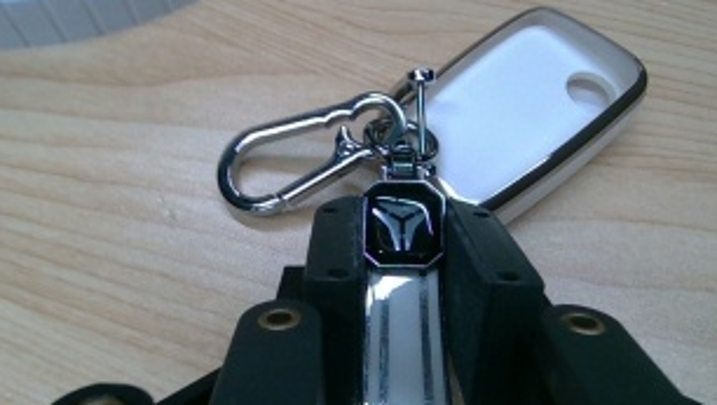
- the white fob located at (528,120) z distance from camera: 0.121 m
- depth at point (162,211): 0.121 m
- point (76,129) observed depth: 0.132 m
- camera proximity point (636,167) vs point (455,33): point (636,167)
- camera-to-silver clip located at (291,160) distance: 0.129 m
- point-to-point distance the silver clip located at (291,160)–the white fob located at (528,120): 0.058 m
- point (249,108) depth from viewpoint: 0.136 m
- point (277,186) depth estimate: 0.125 m
